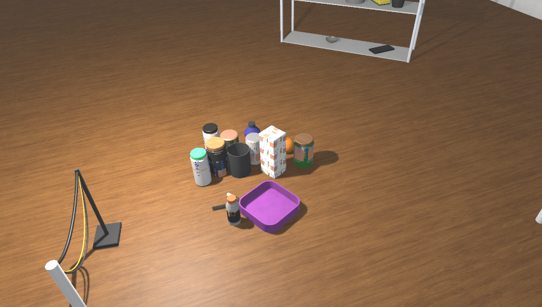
Q1. In the actual world, the spot at pixel [31, 64] is how far from the box at [273, 151]? A rough figure will do. Say it as you would aloud.
A1. One hundred eighty-three centimetres

Q2. Depth to the spot at pixel [439, 136], please. A rough figure will do. Say it as you would aloud.
A2. One hundred sixty-seven centimetres

Q3. depth check: the spot at pixel [461, 299] beyond the bottle at [232, 210]?
A3. No

Q4. How far do you reckon the jar at [201, 166] is from the bottle at [232, 210]? A rough figure will do. Say it as you would aloud.
A4. Twenty-four centimetres

Q5. How far off is the jar at [201, 166] from whoever took this picture? A rough figure will do. Say it as you would aloud.
A5. One hundred forty centimetres

Q6. How far from the camera would you say the box at [273, 151] is? A rough figure will do. Say it as you would aloud.
A6. One hundred forty centimetres

